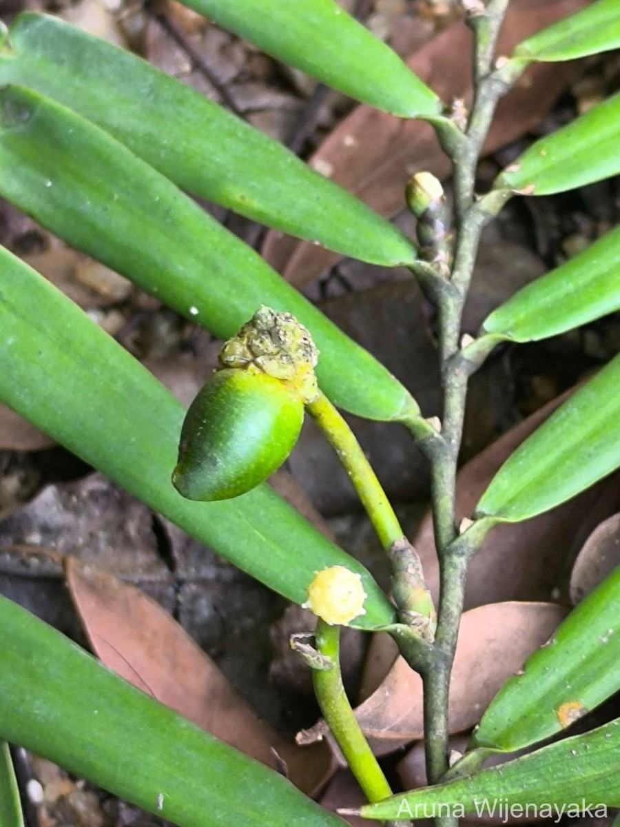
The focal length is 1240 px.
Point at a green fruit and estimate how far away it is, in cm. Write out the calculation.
Pixel: (236, 435)
Edges: (183, 496), (281, 380)
Size in the image = √((281 − 183)² + (496 − 380)²) = 152 px
Real size ≈ 1.7 cm
Depth = focal length × real size / size in the image = 1240 × 1.7 / 152 = 13.9 cm
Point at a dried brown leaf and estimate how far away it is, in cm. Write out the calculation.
Pixel: (177, 669)
Edges: (65, 570), (315, 785)
Size in the image = √((315 − 65)² + (785 − 570)²) = 330 px
Real size ≈ 5.3 cm
Depth = focal length × real size / size in the image = 1240 × 5.3 / 330 = 19.9 cm
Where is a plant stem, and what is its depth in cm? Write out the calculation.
Pixel: (380, 520)
Edges: (321, 393), (432, 637)
Size in the image = √((432 − 321)² + (637 − 393)²) = 268 px
Real size ≈ 3.7 cm
Depth = focal length × real size / size in the image = 1240 × 3.7 / 268 = 17.1 cm
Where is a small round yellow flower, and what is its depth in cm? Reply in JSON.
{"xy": [336, 595], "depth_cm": 14.4}
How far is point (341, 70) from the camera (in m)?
0.20
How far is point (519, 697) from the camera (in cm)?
17.1
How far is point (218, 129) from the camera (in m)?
0.20
